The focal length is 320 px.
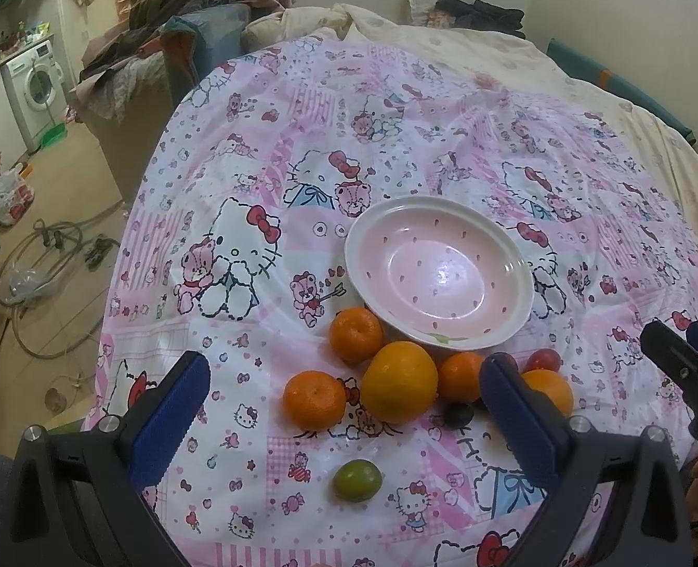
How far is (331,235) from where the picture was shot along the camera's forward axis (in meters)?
0.324

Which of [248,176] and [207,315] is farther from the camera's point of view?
[248,176]

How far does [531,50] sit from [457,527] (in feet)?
5.001

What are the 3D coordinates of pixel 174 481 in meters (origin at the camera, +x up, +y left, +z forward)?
(-0.139, 0.118, 0.166)

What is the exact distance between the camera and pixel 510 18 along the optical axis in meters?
1.003

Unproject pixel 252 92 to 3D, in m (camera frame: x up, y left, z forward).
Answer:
(0.311, 0.158, 0.441)

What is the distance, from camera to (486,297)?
310mm

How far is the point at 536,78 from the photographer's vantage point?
33.08 inches

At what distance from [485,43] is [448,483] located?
4.758 feet

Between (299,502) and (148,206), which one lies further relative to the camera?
(148,206)

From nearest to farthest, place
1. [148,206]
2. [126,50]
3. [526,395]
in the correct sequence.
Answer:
[526,395] < [148,206] < [126,50]

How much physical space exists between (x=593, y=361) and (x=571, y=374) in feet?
0.121

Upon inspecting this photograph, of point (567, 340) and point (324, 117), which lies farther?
point (324, 117)

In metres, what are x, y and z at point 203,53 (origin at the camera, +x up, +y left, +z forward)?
(0.355, 0.227, 0.367)

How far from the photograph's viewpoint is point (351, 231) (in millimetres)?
314

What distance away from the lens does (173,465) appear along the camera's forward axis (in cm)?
17.2

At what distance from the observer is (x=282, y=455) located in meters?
0.194

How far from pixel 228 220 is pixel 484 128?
1.591 feet

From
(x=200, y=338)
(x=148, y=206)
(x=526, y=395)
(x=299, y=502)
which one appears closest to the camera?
(x=526, y=395)

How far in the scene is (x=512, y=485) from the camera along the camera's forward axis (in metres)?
0.184

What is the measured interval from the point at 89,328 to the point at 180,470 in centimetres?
86.8

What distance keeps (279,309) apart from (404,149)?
0.302 meters

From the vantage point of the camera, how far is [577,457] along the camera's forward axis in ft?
0.169
